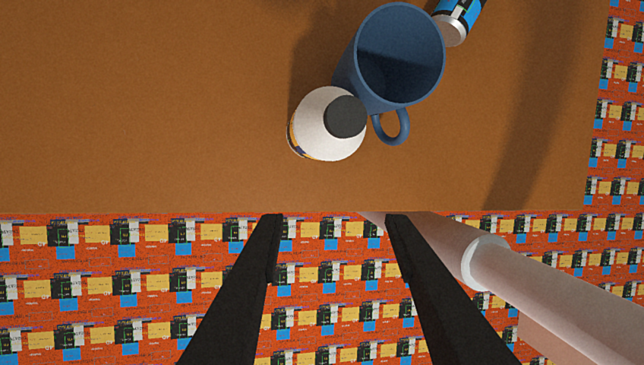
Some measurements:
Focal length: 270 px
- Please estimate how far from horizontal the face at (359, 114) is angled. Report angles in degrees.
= 0
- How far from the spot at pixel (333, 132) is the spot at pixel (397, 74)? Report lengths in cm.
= 19.0
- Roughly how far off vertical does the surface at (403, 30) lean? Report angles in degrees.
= 2
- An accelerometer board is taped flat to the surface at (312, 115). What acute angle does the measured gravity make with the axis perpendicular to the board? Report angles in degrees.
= 59
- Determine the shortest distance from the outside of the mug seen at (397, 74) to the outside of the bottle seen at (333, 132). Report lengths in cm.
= 1.2
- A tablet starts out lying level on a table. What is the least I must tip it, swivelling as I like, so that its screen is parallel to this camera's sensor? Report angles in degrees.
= 13
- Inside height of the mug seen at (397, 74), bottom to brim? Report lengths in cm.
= 11.4
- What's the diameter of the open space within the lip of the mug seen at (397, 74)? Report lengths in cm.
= 8.5
